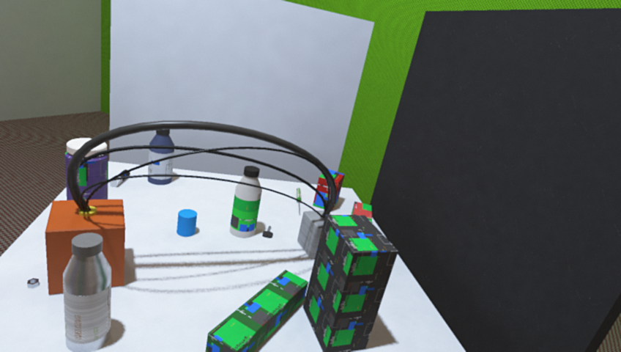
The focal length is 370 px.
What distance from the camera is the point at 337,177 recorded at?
0.952m

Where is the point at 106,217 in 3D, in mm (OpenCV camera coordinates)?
(-294, 60, 537)

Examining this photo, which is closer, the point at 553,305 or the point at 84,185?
the point at 553,305

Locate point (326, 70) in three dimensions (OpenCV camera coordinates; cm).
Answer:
(5.1, -33.0, 116.4)

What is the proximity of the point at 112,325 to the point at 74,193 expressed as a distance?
0.610ft

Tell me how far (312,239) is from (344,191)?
39.2cm

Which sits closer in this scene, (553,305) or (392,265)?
(392,265)

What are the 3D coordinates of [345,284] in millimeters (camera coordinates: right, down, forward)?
(44, 139, 476)

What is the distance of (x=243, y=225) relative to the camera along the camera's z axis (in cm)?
74.1

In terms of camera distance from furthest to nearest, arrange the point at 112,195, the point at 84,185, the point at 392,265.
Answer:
the point at 112,195 → the point at 84,185 → the point at 392,265

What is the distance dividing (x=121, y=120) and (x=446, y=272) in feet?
3.196

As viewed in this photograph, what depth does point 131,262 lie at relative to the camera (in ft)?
2.023

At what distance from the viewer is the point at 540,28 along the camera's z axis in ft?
1.996

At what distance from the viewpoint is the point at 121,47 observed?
103.0 cm

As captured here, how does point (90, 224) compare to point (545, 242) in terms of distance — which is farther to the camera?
point (545, 242)

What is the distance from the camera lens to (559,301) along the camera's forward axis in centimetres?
52.3

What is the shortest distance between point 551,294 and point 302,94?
0.856 meters

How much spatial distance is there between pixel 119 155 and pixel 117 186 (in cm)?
34.6

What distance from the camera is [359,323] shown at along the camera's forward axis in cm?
51.6

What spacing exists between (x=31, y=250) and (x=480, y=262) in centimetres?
76.0

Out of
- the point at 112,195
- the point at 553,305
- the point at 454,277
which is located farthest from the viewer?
the point at 112,195

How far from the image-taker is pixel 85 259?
41.3 centimetres

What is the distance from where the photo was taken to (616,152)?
18.59 inches
